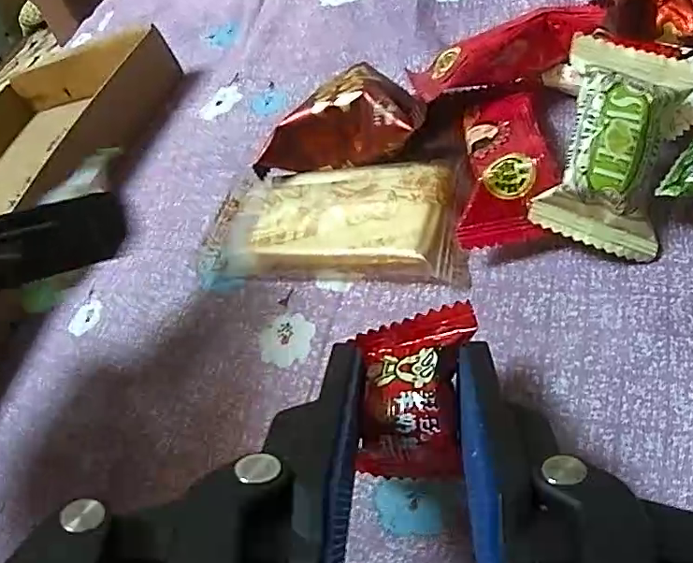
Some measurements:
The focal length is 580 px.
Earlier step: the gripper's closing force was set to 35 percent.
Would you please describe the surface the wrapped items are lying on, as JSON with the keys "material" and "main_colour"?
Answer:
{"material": "fabric", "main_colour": "purple"}
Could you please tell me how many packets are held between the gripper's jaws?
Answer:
There is one packet between the gripper's jaws.
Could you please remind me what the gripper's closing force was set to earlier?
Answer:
35 percent
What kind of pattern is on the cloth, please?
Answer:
White and blue flowers
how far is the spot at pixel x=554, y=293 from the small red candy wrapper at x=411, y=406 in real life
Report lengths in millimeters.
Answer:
55 millimetres
